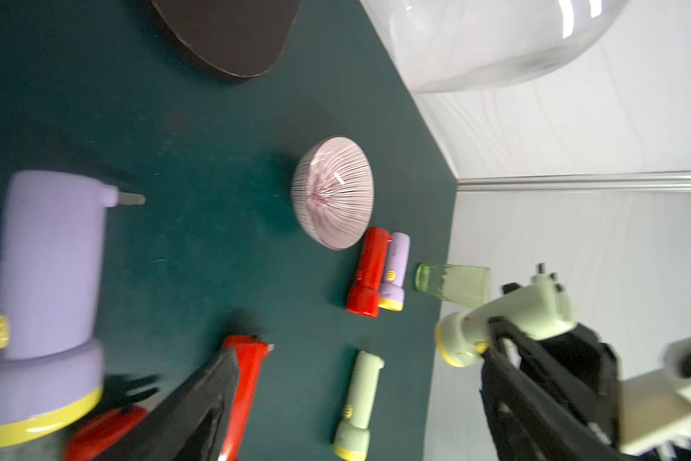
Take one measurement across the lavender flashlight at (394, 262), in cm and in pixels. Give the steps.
Actual span ≈ 12.1 cm
Opposite edges: (390, 309), (398, 232)
Span in pixels = √((398 − 390)² + (309 − 232)²) = 77 px
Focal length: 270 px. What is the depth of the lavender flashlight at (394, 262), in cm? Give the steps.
Depth = focal length × actual span ÷ span in pixels = 270 × 12.1 ÷ 77 = 42.4 cm
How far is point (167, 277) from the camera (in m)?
0.20
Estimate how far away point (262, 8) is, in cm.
24.0
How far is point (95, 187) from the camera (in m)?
0.15
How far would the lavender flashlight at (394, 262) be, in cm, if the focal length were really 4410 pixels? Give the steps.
Depth = focal length × actual span ÷ span in pixels = 4410 × 12.1 ÷ 77 = 693.0 cm
